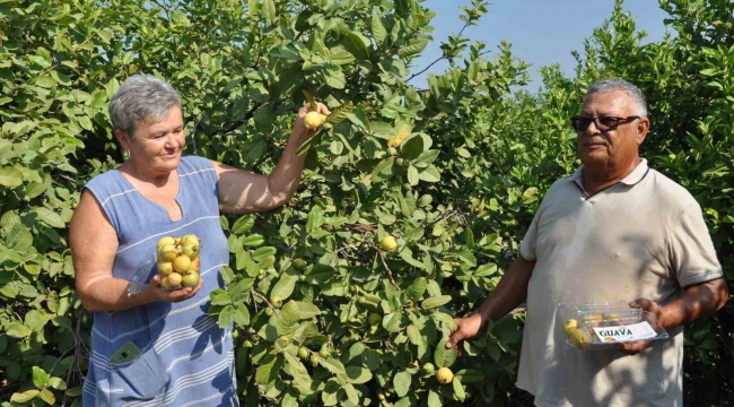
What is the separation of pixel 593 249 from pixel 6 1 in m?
2.36

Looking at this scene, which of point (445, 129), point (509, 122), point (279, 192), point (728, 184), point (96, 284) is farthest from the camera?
point (509, 122)

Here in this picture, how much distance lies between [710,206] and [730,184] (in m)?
0.12

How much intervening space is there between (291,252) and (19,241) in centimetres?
91

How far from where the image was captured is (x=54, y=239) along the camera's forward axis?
265 centimetres

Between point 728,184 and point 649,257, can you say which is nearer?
point 649,257

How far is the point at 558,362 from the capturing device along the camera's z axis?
2.27m

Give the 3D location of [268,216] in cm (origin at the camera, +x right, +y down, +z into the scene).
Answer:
(-40, 5, 294)

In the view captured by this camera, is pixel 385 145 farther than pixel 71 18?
No

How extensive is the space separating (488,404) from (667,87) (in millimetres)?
1778

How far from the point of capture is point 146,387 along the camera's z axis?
79.7 inches

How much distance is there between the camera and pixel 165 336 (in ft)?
6.72

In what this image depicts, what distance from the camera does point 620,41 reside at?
3.91 metres

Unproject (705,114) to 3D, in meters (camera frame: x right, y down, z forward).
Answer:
(1.56, -0.41, 3.40)

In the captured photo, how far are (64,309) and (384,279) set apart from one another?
1.19 m

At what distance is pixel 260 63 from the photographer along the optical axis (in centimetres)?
331

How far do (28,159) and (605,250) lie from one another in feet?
6.37

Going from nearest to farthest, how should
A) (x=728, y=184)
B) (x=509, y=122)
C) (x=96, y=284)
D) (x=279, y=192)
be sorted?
(x=96, y=284), (x=279, y=192), (x=728, y=184), (x=509, y=122)

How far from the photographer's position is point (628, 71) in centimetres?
382

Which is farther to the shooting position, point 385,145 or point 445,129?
point 445,129

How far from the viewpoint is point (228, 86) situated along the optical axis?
2.78 metres

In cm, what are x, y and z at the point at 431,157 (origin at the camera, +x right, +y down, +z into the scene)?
(21, -15, 241)

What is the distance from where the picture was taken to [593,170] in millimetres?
2242
